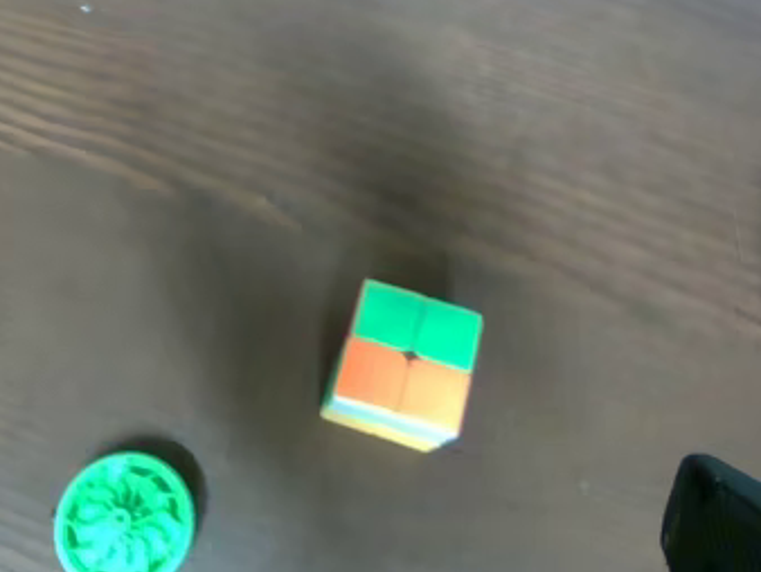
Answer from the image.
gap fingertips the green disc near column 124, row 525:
20.5 cm
